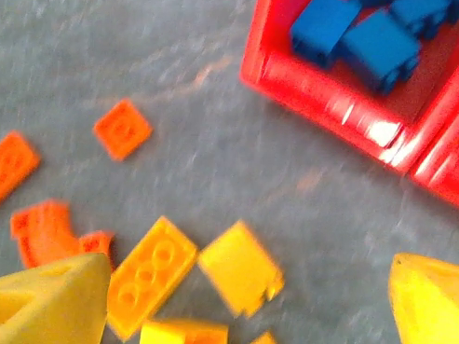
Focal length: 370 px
The yellow lego near x=240, y=268 is approximately 3.5 centimetres in width.
